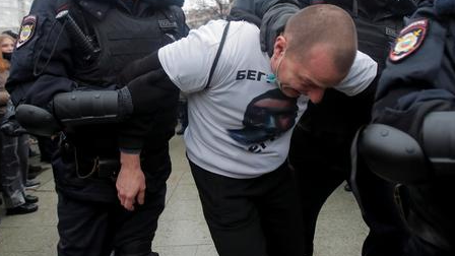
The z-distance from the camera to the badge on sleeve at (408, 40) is 91.0 cm.
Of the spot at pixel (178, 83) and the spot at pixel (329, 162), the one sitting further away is the spot at pixel (329, 162).
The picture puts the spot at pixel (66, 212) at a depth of 125.0 cm.
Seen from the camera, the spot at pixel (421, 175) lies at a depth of 77.2 cm.
